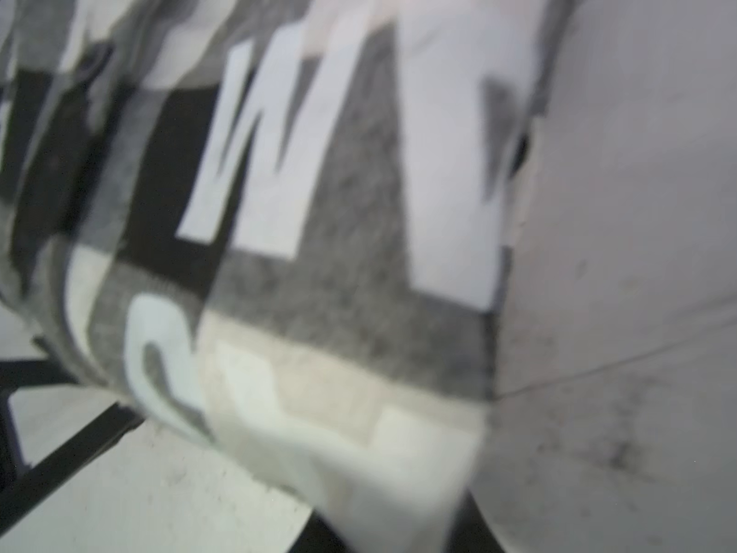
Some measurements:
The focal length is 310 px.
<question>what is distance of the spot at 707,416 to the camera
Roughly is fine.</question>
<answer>roughly 7cm</answer>
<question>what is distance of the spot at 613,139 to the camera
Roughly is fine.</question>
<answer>roughly 8cm</answer>
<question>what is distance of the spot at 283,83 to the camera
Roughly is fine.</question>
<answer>roughly 5cm</answer>
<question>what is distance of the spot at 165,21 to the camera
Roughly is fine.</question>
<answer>roughly 7cm</answer>
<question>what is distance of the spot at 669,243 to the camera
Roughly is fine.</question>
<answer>roughly 7cm</answer>
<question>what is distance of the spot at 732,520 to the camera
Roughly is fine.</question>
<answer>roughly 6cm</answer>
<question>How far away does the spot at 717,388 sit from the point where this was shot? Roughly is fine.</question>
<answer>roughly 7cm</answer>
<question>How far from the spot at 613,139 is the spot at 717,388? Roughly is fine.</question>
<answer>roughly 6cm</answer>
